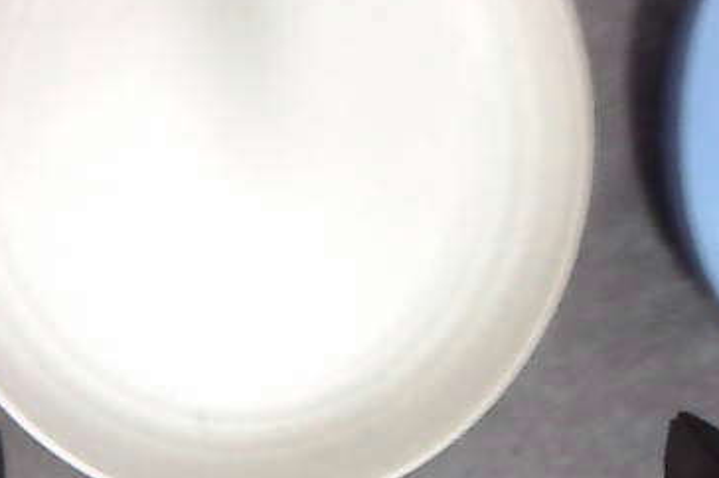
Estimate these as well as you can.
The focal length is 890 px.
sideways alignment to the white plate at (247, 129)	3 centimetres to the left
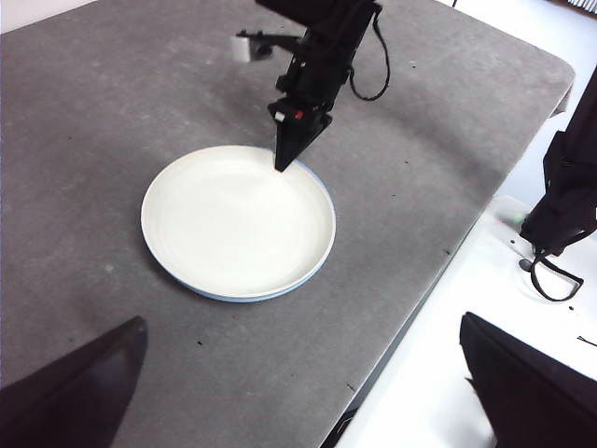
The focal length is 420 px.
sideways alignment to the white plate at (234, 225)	9 centimetres to the left
